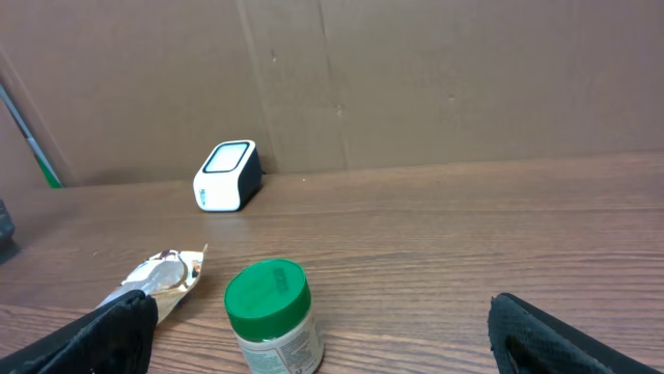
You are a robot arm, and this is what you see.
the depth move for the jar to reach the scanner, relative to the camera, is farther
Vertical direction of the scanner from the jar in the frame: up
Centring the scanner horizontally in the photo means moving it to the right.
